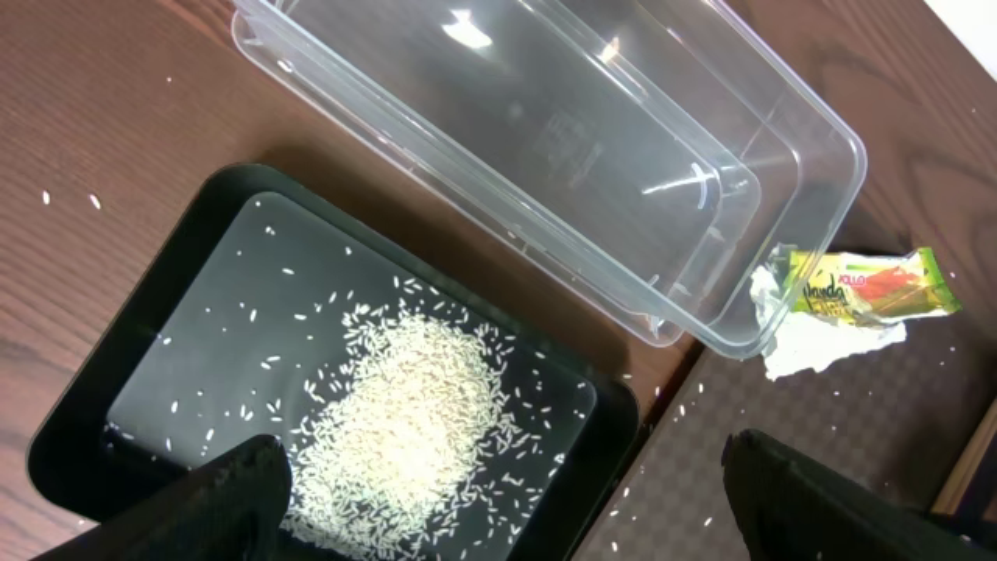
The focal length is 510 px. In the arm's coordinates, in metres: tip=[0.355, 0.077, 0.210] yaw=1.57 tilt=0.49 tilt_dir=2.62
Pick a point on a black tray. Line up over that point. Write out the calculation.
Black tray: at (181, 351)
Going straight down, the gripper lands at: (406, 325)
Gap right in the picture ≈ -0.121 m
Gap up in the picture ≈ -0.012 m
Picture right, in the arm's axes = (cos(yaw), sin(yaw)) = (cos(1.57), sin(1.57)) = (0.001, 1.000)
Picture up, in the arm's axes = (-sin(yaw), cos(yaw)) = (-1.000, 0.001)
Move = gap right * picture right + gap up * picture up = -0.121 * (0.001, 1.000) + (-0.012) * (-1.000, 0.001) = (0.012, -0.121) m
Goal = tip + move = (0.355, 0.077) + (0.012, -0.121) = (0.367, -0.044) m
Distance to move = sqrt(0.012^2 + (-0.121)^2) = 0.122 m
Lined up before moving (within 0.02 m)? 0.122 >= 0.02, so no
